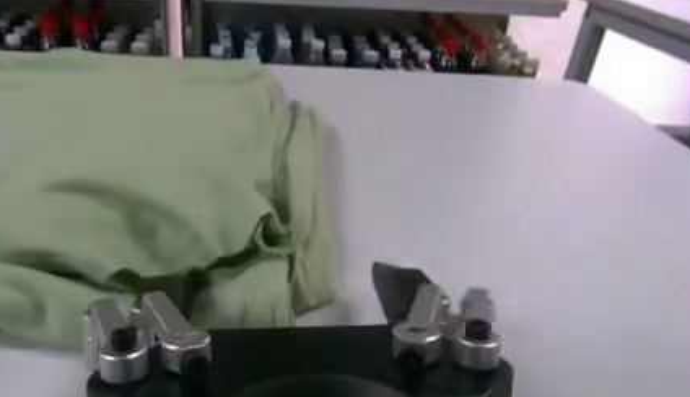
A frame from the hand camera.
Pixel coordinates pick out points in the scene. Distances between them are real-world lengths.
point [487, 25]–point [384, 210] distance: 136 cm.
depth of point [487, 25]: 151 cm.
measured depth of point [310, 241]: 26 cm.
point [301, 158] ↔ point [310, 241] distance: 8 cm.
sensor-to-point [650, 226] distance: 31 cm.
